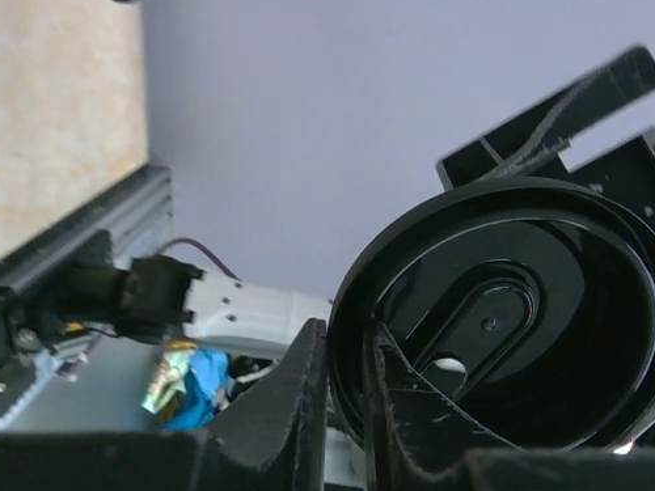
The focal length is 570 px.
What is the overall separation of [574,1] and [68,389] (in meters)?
0.787

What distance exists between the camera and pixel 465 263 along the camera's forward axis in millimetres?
144

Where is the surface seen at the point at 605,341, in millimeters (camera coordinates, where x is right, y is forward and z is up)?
(75, 149, -26)

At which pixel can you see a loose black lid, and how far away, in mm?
[506,312], 151 mm

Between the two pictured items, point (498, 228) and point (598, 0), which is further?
point (598, 0)

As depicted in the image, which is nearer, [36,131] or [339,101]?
[36,131]

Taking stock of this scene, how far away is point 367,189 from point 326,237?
0.351 ft

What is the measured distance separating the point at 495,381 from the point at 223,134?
2.493 feet

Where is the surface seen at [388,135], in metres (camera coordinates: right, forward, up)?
(0.090, 0.828, 0.161)

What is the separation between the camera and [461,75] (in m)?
0.778

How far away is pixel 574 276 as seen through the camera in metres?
0.148

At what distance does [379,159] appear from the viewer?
84.5 centimetres

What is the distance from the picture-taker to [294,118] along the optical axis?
2.744 ft

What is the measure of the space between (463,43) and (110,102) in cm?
46.2

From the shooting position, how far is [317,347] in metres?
0.119

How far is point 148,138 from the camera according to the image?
0.880 metres

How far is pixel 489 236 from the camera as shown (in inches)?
5.54

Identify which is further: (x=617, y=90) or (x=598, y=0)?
(x=598, y=0)
